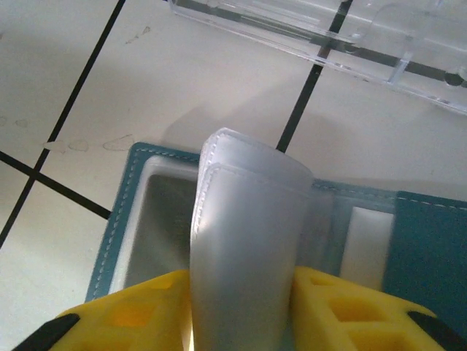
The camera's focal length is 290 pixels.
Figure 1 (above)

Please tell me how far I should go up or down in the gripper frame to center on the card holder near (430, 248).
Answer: up 10 mm
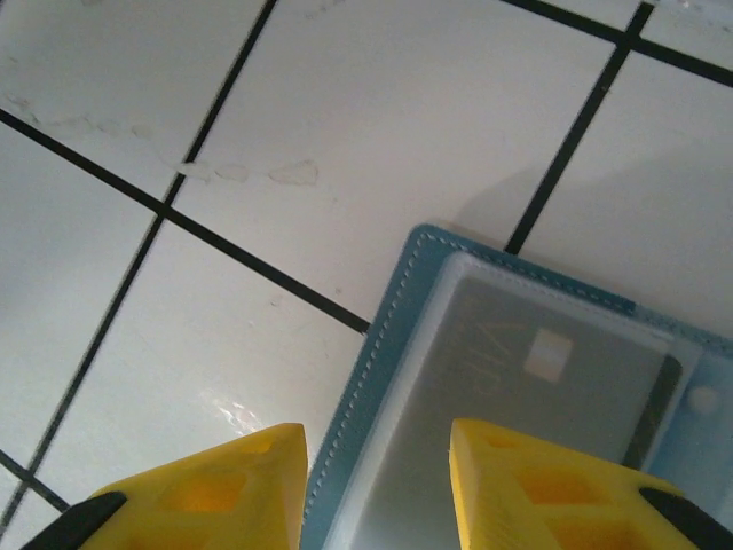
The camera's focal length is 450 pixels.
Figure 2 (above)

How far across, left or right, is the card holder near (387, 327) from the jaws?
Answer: right 3 mm
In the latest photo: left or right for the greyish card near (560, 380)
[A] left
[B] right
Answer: [B]
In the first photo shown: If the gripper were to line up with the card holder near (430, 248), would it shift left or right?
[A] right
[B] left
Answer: [A]
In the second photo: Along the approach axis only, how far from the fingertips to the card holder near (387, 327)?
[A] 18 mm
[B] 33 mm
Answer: [B]
